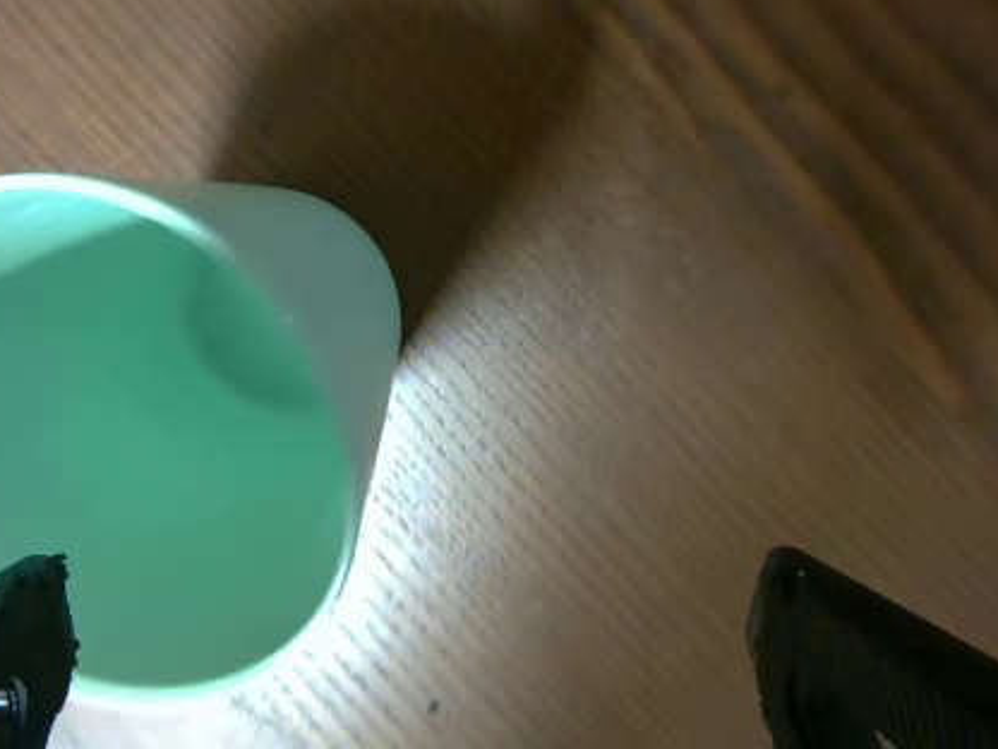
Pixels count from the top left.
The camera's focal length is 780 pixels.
Is 2.7 in more than the distance from the fingertips to the teal cup? Reply YES or NO.

NO

